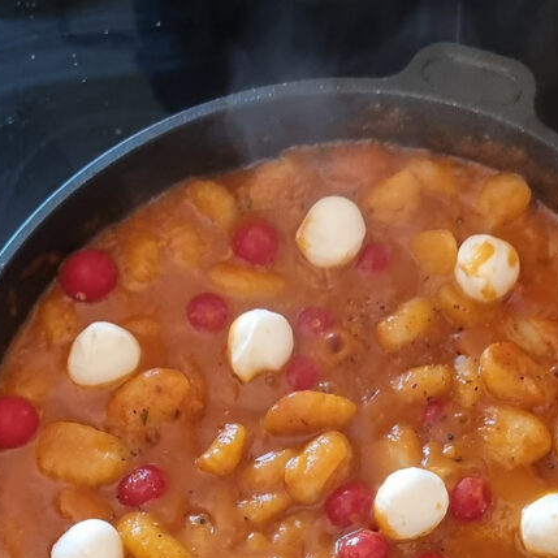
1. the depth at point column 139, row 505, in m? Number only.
0.675
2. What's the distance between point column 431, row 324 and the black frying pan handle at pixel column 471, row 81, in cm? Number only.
9.2
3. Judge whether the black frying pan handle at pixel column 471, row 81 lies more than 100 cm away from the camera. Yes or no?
no
